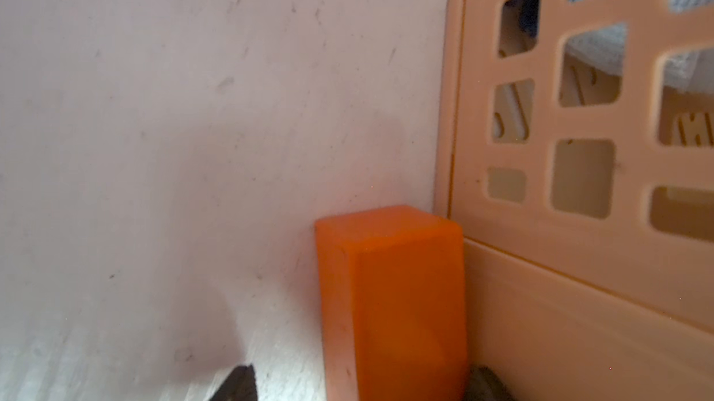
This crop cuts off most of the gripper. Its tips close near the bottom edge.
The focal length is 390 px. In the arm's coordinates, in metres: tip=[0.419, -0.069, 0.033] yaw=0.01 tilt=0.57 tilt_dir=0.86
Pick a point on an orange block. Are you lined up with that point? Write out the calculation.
Orange block: pixel (395, 309)
Where the gripper would land: (356, 389)
Offset right in the image ~ 0.005 m
Offset up in the image ~ 0.021 m
Image right, in the arm's axes = (cos(yaw), sin(yaw)) = (cos(0.01), sin(0.01)) = (1.000, 0.010)
Image up, in the arm's axes = (-sin(yaw), cos(yaw)) = (-0.010, 1.000)
Move = offset right * image right + offset up * image up = 0.005 * (1.000, 0.010) + 0.021 * (-0.010, 1.000) = (0.005, 0.021) m
Target = tip + move = (0.419, -0.069) + (0.005, 0.021) = (0.424, -0.048) m
Distance to move = sqrt(0.005**2 + 0.021**2) = 0.022 m
Lined up (within 0.02 m)? 0.022 >= 0.02, so no
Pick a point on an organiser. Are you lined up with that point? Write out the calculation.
Organiser: pixel (640, 340)
Where the gripper would land: (356, 389)
Offset right in the image ~ 0.030 m
Offset up in the image ~ 0.027 m
Image right, in the arm's axes = (cos(yaw), sin(yaw)) = (cos(0.01), sin(0.01)) = (1.000, 0.010)
Image up, in the arm's axes = (-sin(yaw), cos(yaw)) = (-0.010, 1.000)
Move = offset right * image right + offset up * image up = 0.030 * (1.000, 0.010) + 0.027 * (-0.010, 1.000) = (0.030, 0.027) m
Target = tip + move = (0.419, -0.069) + (0.030, 0.027) = (0.449, -0.042) m
Distance to move = sqrt(0.030**2 + 0.027**2) = 0.040 m
Lined up (within 0.02 m)? 0.040 >= 0.02, so no
